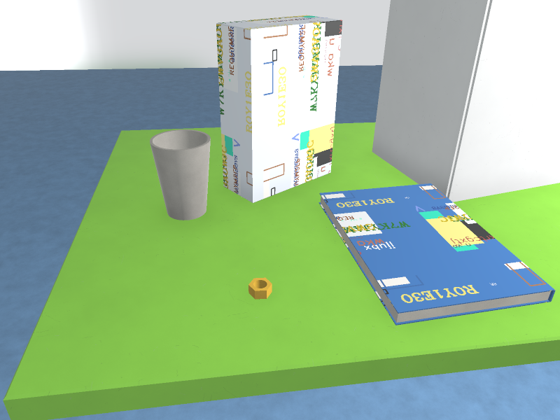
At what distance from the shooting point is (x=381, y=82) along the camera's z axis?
2.311ft

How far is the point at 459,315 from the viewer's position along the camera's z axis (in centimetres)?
41.6

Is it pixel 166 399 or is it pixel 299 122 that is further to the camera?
pixel 299 122

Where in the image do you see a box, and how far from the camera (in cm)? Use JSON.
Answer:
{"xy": [277, 101], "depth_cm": 56.0}

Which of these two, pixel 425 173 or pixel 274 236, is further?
pixel 425 173

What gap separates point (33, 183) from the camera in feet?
7.75

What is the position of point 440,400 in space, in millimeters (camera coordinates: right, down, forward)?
(435, 515, 1249)

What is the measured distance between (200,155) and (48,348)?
24.7cm

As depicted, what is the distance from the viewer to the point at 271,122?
0.57m

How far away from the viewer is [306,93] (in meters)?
0.59

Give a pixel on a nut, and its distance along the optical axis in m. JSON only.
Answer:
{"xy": [260, 288], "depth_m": 0.429}

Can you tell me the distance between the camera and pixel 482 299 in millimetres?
413

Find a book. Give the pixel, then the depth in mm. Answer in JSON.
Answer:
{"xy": [429, 255], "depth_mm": 474}

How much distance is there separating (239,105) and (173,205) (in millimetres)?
143

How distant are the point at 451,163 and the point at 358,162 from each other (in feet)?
0.55

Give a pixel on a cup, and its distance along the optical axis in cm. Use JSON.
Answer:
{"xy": [183, 171], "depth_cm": 51.7}

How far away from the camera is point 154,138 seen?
21.06 inches

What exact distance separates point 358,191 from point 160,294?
290 millimetres

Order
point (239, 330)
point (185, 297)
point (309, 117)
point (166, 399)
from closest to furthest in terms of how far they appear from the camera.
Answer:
1. point (166, 399)
2. point (239, 330)
3. point (185, 297)
4. point (309, 117)

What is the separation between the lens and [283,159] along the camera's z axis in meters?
0.61

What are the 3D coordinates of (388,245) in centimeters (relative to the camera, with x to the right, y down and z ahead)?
(11.6, 3.8, 48.9)
